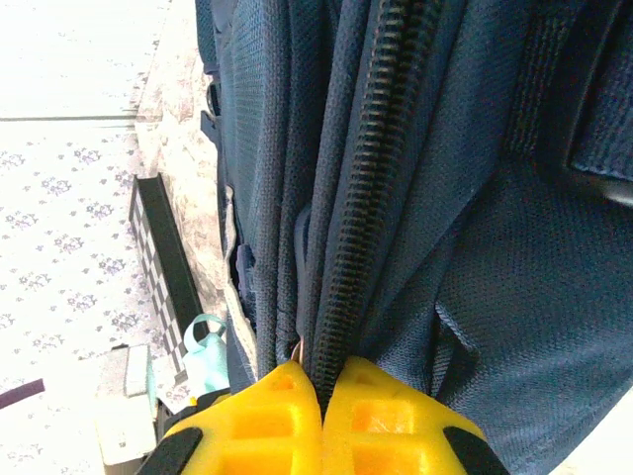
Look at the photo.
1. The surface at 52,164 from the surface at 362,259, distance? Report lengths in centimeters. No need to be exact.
I'd say 87 cm.
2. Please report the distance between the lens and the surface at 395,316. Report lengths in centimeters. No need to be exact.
It's 9 cm away.
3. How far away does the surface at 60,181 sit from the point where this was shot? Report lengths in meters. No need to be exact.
About 0.75 m.
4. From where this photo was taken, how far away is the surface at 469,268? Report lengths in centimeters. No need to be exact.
Close to 9 cm.
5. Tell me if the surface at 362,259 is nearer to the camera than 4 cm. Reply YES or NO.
NO
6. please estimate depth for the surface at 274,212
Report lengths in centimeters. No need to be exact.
About 9 cm from the camera.
